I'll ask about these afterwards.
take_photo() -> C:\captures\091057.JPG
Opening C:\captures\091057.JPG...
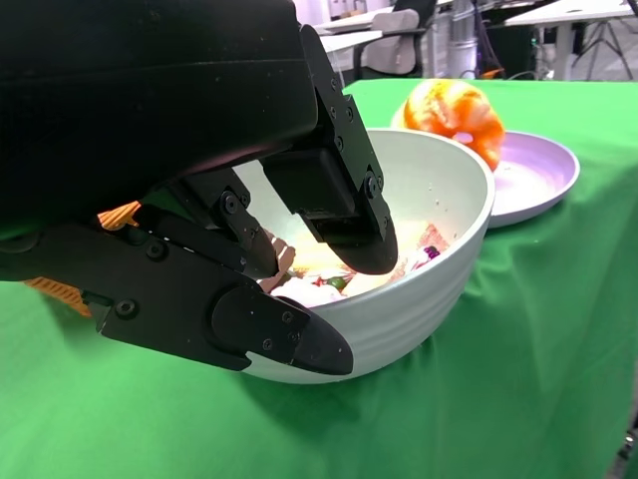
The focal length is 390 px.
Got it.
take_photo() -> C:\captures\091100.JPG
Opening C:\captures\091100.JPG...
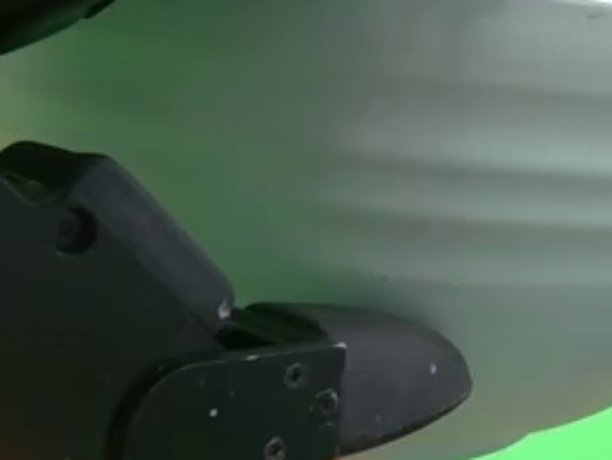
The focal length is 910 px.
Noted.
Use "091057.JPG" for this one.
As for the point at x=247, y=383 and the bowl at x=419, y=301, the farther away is the point at x=247, y=383.
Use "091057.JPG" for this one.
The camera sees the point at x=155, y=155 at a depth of 70 millimeters.
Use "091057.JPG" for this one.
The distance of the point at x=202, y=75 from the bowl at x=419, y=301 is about 135 millimeters.
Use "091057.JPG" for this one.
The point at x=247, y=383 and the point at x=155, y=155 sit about 199 millimeters from each other.
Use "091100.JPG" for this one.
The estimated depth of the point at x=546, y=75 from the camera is 93 millimeters.
